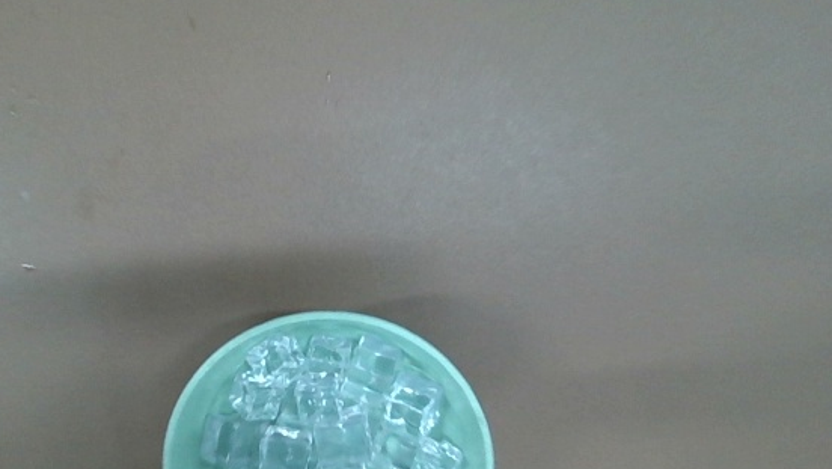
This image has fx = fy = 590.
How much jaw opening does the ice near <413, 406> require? Around 2.3 centimetres, I'd say.
